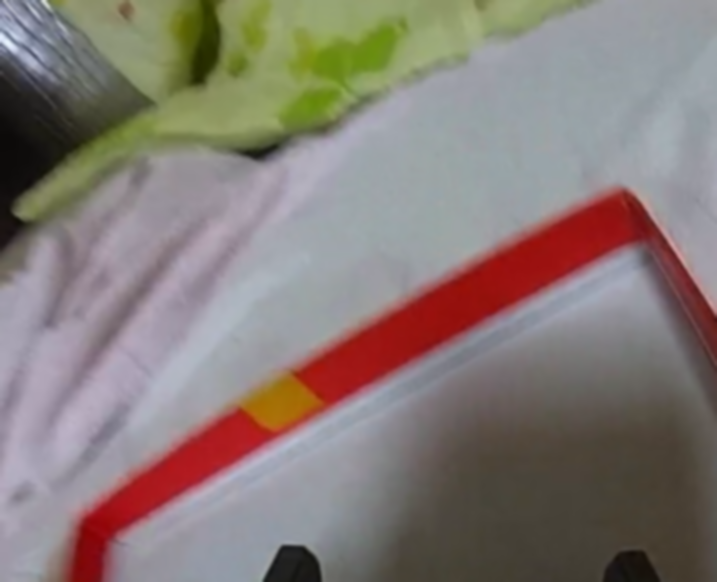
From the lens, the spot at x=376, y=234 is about 32.5 centimetres away.
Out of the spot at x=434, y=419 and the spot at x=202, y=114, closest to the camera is the spot at x=434, y=419.
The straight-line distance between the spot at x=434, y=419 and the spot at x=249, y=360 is 14.9 centimetres.
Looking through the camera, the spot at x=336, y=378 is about 22.9 centimetres away.
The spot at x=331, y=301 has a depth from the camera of 31.4 centimetres.
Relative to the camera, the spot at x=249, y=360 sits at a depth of 33.4 centimetres.
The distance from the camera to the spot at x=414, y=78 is 41.5 centimetres.
